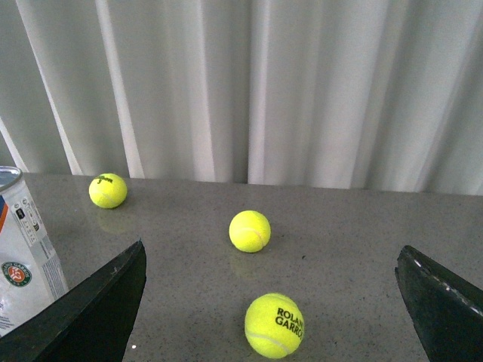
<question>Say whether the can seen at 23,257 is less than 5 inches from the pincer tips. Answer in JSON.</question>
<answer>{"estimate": false}</answer>
